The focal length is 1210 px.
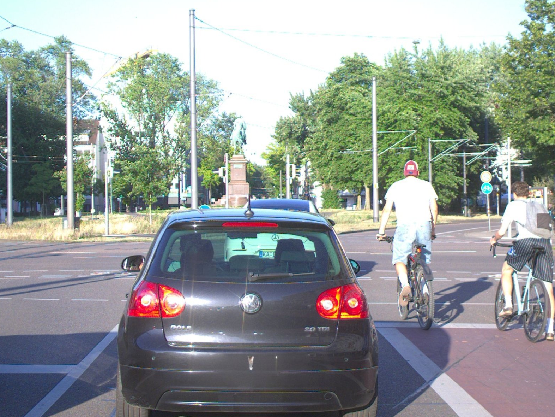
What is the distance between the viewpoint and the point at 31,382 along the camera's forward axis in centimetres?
1003

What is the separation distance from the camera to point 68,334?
13.3m

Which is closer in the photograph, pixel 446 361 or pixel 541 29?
pixel 446 361

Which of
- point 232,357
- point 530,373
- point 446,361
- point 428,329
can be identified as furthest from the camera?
point 428,329

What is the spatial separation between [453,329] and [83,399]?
6217mm

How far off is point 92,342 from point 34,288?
7114 mm

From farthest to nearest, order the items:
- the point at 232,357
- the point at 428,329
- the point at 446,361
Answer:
the point at 428,329, the point at 446,361, the point at 232,357

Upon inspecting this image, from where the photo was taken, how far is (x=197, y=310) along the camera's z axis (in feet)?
26.0

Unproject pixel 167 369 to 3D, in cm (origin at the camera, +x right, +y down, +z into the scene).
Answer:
(-67, 96, 731)

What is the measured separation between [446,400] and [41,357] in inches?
160

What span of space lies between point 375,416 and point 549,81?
179 ft

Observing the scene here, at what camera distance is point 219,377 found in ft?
23.9

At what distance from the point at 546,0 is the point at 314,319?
55921 mm

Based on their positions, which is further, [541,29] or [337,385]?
[541,29]

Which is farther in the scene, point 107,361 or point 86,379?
point 107,361

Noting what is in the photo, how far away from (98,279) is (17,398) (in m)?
12.3

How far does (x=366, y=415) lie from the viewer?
7434 mm

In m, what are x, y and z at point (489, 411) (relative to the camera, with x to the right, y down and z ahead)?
(1.56, 1.48, 8.92)

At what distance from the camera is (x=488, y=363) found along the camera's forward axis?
11.6 meters

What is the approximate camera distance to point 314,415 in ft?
24.0

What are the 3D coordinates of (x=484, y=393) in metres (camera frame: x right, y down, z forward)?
(1.67, 1.48, 9.77)

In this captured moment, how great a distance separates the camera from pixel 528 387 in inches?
397

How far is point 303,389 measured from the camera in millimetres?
7227
